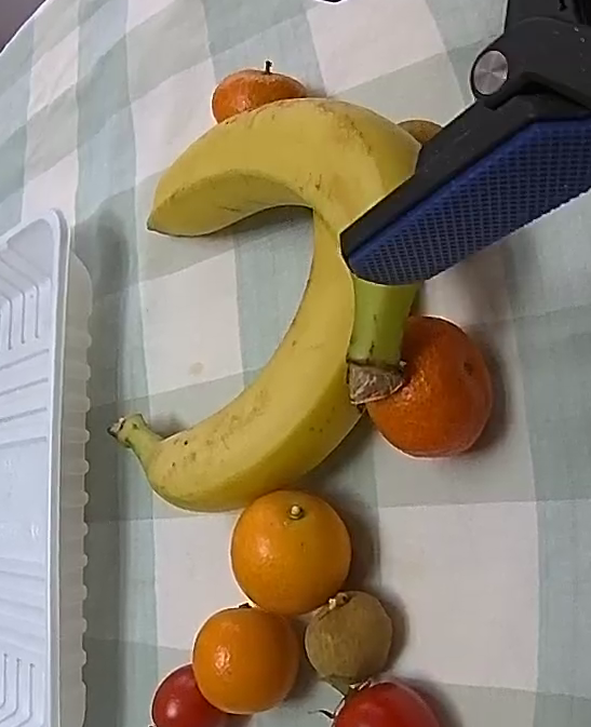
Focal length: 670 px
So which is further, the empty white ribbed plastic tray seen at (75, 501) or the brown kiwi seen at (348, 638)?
The empty white ribbed plastic tray

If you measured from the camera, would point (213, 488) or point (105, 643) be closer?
Point (213, 488)

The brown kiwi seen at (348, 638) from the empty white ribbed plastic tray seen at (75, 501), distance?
6.4 in

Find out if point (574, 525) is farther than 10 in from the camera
No

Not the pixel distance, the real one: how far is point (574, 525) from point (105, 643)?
8.8 in

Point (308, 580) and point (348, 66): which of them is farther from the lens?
Point (348, 66)

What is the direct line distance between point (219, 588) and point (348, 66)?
8.8 in

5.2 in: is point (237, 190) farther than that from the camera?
Yes

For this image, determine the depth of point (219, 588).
10.0 in

